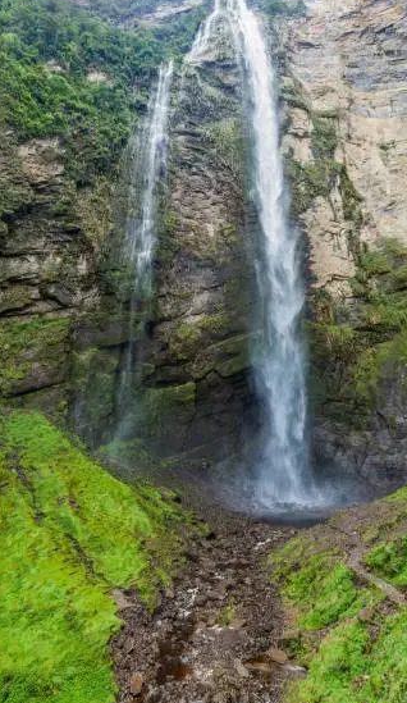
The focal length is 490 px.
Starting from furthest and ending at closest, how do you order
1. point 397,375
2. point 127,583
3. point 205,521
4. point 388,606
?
point 397,375 → point 205,521 → point 127,583 → point 388,606

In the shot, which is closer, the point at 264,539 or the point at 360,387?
the point at 264,539

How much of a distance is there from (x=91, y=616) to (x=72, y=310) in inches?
589

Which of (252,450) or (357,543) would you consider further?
(252,450)

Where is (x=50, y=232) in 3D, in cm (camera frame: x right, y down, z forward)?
(-730, -569, 2331)

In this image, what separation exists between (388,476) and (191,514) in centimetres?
1140

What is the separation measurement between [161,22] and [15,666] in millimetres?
50051

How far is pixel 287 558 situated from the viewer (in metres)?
15.7

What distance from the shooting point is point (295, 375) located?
2900 cm

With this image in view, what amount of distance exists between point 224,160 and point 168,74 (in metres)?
8.58

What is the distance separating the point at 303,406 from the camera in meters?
29.0

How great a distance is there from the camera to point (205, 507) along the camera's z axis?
72.6 feet

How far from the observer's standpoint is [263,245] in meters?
29.4

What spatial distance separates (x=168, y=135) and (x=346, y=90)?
15.2 meters

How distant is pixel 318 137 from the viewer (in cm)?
3252

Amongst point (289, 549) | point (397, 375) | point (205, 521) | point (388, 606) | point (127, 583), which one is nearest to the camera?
point (388, 606)

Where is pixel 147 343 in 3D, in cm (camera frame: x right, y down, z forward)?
(-295, -42, 2608)

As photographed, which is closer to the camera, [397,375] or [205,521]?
[205,521]

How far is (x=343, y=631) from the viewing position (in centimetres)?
1034

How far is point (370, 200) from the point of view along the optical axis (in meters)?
31.3

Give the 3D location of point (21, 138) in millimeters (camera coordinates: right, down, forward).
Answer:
(-8769, -10217, 23332)

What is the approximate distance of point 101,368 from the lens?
24.5 m

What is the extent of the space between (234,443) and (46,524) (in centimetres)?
1510
